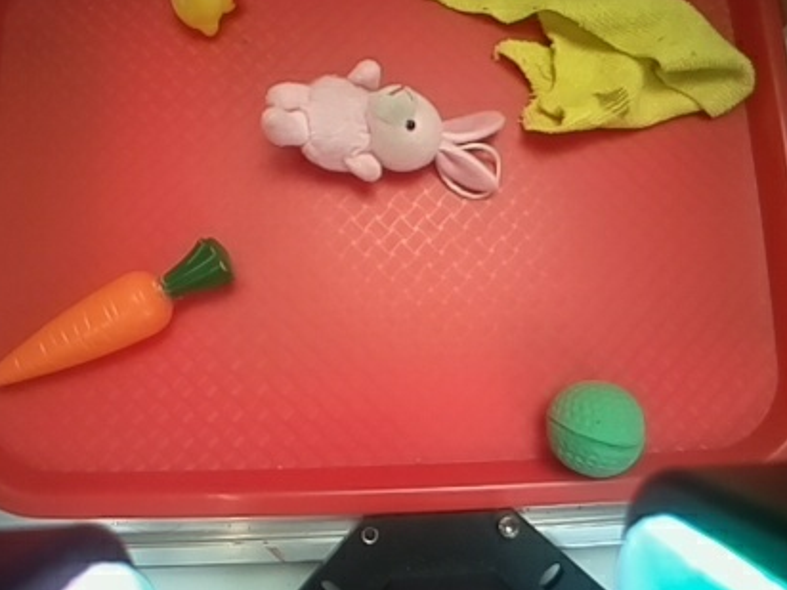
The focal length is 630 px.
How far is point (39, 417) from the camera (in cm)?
28.1
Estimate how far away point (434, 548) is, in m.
0.261
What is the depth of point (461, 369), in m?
0.283
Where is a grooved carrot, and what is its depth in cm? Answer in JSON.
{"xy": [130, 308], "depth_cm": 26.3}
